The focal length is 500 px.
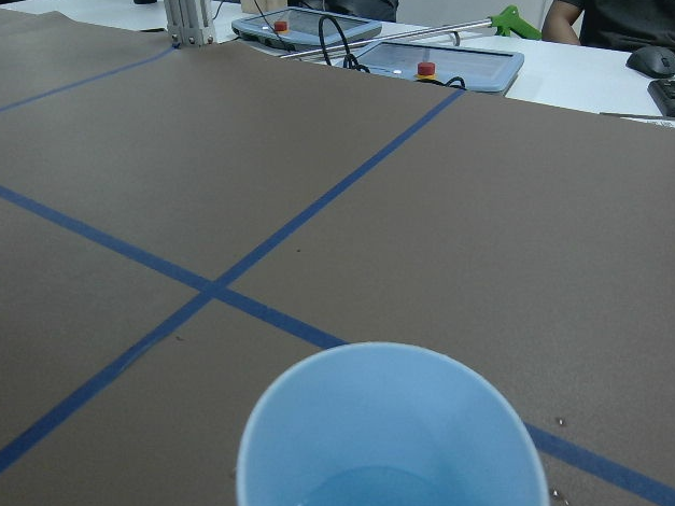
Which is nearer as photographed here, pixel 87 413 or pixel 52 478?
pixel 52 478

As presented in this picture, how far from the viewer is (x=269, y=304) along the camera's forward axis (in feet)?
0.924

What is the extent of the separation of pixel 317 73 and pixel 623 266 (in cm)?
43.2

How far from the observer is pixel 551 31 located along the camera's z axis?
1445 mm

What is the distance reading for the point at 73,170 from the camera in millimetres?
414

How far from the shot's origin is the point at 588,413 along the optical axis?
8.72 inches

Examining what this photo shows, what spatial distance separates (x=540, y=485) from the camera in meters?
0.129

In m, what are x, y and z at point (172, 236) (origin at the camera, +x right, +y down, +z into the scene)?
(-0.112, -0.011, 0.336)

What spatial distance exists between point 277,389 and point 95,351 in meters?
0.150

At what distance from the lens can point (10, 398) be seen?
0.757 feet

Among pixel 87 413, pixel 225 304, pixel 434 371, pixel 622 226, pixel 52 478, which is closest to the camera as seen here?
pixel 434 371

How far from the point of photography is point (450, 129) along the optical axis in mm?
472

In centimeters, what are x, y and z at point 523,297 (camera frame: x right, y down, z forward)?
(10.6, 2.5, 28.4)

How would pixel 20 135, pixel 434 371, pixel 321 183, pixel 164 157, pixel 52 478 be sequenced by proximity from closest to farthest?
pixel 434 371
pixel 52 478
pixel 321 183
pixel 164 157
pixel 20 135

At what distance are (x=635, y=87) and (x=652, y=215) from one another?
0.632 m

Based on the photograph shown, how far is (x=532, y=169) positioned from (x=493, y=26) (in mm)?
880

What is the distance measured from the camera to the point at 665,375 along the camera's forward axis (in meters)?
0.239

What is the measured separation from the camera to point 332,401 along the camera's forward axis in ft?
0.536

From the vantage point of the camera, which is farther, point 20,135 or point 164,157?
point 20,135

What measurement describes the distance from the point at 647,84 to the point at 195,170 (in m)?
0.826

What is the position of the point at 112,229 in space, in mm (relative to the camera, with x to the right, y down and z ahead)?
(-156, -16, 343)

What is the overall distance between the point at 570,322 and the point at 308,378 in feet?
0.572

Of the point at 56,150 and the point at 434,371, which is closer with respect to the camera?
the point at 434,371
